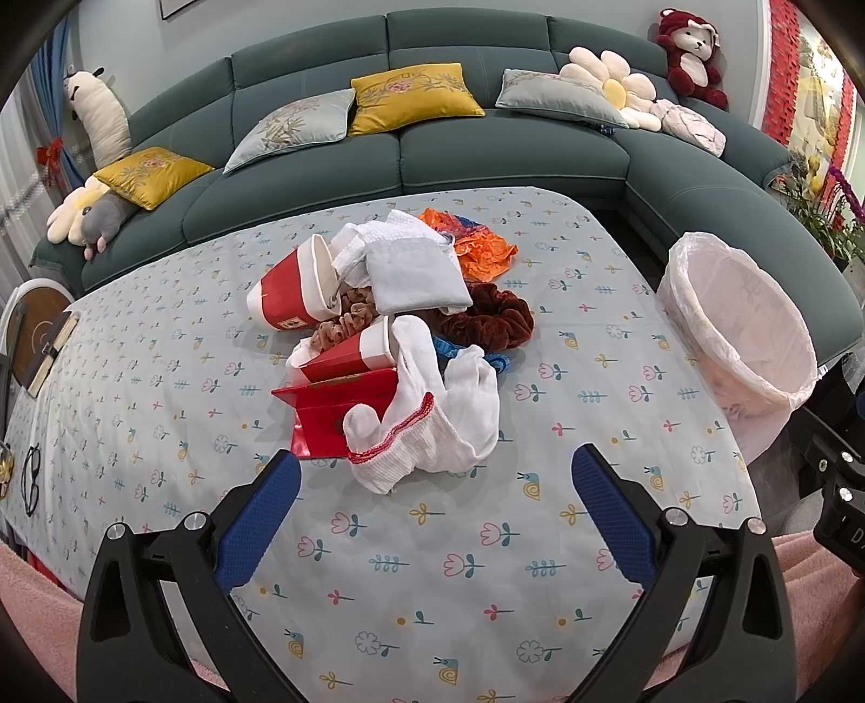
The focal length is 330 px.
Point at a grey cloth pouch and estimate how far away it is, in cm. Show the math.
Position in the image: (412, 274)
Endpoints: (370, 279), (461, 274)
Span in pixels = sqrt((461 - 370)^2 + (279 - 274)^2) = 91 px
Actual span: about 7.5 cm
Distance from the camera = focal length * actual span / span in pixels = 330 * 7.5 / 91 = 27.2 cm
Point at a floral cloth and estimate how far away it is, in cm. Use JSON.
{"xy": [479, 584], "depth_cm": 16.4}
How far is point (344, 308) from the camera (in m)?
0.29
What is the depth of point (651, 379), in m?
0.24
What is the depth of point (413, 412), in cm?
18.0
